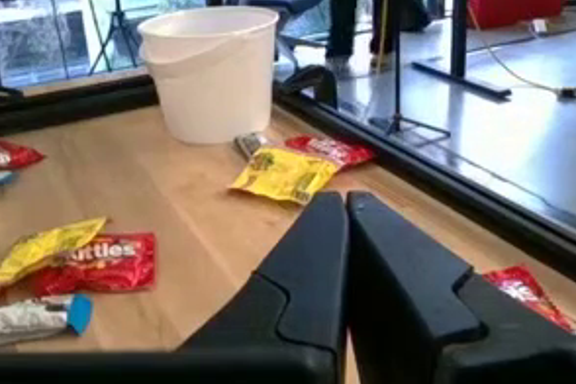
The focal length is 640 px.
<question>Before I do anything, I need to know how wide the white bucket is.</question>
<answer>11.6 centimetres.</answer>
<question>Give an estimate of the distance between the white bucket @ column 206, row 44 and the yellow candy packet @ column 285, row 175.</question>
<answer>14.9 centimetres.</answer>
